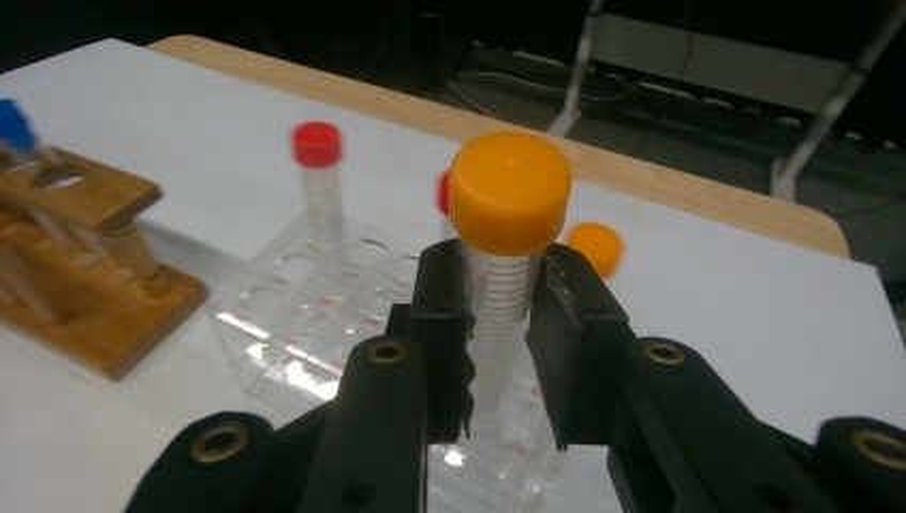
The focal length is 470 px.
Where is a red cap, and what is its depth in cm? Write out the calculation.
Pixel: (315, 135)
Endpoints: (295, 145), (340, 145)
Size in pixels = 340 - 295 = 45 px
Physical size ≈ 1.8 cm
Distance = focal length × physical size / size in pixels = 470 × 1.8 / 45 = 18.8 cm
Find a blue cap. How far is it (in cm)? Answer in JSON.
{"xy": [24, 137], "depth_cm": 20.9}
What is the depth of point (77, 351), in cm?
23.7
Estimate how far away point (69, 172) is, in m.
0.23
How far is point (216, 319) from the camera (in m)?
0.19
